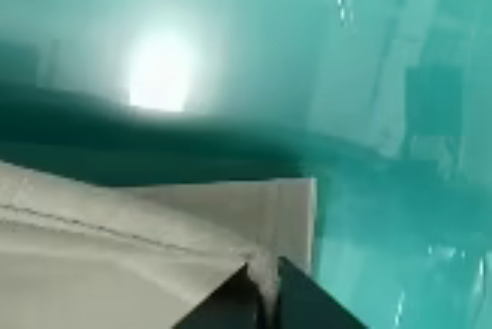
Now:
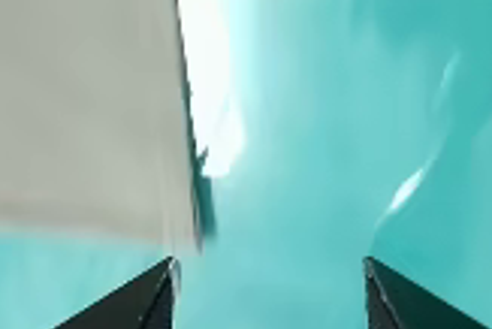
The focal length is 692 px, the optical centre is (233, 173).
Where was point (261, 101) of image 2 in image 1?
out of view
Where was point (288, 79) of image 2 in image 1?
out of view
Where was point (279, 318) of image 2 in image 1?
out of view
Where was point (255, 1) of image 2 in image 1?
out of view
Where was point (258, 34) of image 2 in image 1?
out of view
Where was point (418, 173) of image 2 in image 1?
out of view
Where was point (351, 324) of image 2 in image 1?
out of view
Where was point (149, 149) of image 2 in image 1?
out of view
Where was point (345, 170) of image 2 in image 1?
out of view
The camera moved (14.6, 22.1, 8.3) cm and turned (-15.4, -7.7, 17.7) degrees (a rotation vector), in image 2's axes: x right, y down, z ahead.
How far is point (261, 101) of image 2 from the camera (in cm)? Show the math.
In image 1: out of view, so can't triangulate
Depth: about 30.8 cm
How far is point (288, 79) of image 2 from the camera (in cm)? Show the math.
In image 1: out of view, so can't triangulate
Depth: about 30.1 cm
